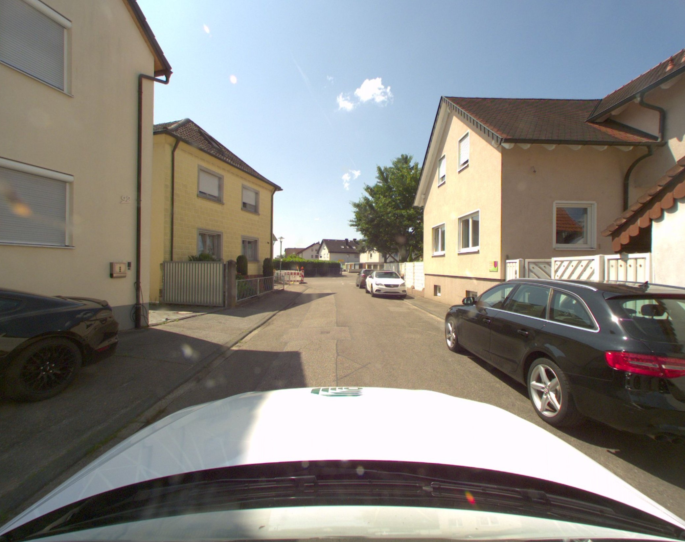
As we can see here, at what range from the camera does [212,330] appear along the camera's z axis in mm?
7445

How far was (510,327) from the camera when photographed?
394cm

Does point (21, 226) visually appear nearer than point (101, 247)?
Yes

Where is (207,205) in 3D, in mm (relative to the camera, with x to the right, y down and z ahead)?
(-6443, -3078, 14931)

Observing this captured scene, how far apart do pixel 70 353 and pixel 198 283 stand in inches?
334

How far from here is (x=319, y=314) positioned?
10.2 meters

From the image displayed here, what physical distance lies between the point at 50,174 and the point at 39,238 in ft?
3.86

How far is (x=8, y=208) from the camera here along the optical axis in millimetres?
5161

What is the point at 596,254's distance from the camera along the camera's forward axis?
569 centimetres

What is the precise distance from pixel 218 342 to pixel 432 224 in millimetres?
12164

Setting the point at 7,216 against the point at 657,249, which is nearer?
the point at 657,249

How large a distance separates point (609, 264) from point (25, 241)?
396 inches

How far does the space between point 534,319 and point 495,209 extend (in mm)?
7150

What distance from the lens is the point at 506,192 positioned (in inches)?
376

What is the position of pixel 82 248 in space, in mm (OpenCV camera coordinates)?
(-5165, -435, 6162)

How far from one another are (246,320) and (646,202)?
8.65 metres

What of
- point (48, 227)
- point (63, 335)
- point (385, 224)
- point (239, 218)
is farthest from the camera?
point (385, 224)

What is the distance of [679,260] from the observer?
13.9ft

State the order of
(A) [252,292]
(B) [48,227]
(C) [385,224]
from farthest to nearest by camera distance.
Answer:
(C) [385,224]
(A) [252,292]
(B) [48,227]

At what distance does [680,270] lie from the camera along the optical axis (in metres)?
4.21

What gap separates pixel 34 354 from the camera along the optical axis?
3406 millimetres

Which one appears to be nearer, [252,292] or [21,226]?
[21,226]

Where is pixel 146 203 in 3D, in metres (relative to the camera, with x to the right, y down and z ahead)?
(-4.77, -1.60, 7.55)
